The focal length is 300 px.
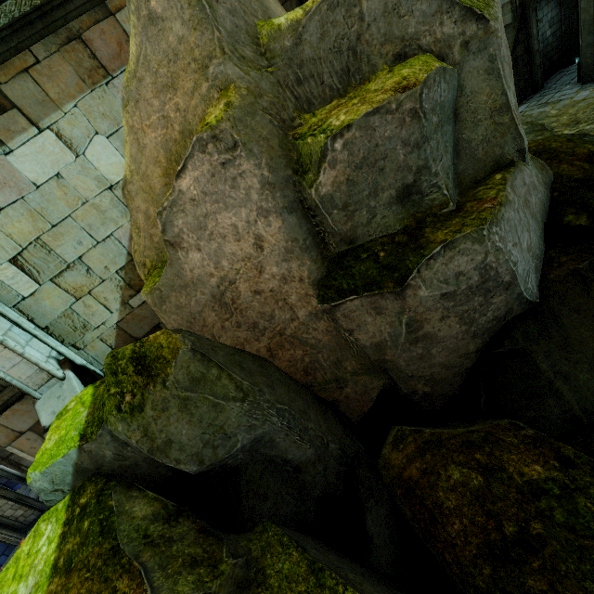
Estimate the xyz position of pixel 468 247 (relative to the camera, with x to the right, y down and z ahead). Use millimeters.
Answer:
(1649, -478, 2859)

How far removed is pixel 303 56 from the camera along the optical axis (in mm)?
3406

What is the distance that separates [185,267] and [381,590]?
3.55 metres

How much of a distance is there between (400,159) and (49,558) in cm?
466

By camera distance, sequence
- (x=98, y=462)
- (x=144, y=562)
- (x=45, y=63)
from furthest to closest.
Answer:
1. (x=45, y=63)
2. (x=98, y=462)
3. (x=144, y=562)

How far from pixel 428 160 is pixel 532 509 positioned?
3.22 meters

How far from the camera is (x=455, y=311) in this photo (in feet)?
10.4

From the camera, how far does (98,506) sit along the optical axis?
2.45 metres

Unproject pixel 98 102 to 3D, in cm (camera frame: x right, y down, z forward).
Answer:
(-336, -329, 503)

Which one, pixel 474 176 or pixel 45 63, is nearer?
pixel 474 176

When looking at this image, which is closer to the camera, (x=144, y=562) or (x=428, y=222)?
(x=144, y=562)

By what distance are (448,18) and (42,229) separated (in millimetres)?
6739

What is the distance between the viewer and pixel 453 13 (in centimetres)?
320

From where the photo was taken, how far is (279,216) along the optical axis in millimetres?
3369

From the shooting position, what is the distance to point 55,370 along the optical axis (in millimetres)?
5379

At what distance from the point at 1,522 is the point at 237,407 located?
467 inches

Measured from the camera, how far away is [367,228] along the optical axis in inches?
134

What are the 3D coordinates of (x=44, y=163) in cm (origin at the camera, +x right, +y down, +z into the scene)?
(-425, -224, 500)

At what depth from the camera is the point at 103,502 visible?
246cm

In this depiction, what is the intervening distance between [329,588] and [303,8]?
5249 millimetres

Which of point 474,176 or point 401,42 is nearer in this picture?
point 401,42

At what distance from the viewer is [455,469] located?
2.83 metres

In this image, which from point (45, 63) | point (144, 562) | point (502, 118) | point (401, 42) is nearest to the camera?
point (144, 562)
